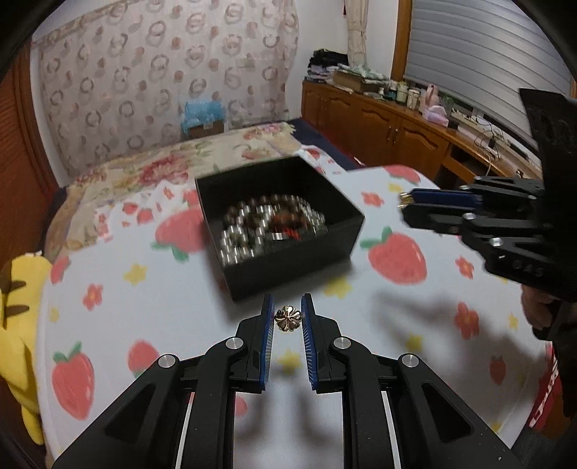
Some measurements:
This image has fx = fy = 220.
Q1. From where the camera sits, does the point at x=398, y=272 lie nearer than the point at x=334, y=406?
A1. No.

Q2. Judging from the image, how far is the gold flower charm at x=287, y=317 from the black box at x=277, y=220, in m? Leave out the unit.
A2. 0.11

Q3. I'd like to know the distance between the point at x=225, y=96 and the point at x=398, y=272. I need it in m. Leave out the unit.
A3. 2.01

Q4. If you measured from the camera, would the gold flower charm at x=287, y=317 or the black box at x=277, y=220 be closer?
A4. gold flower charm

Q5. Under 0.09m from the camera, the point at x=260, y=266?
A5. No.

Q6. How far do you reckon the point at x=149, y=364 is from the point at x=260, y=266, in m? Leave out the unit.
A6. 0.13

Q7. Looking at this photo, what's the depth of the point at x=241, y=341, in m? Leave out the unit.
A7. 0.08

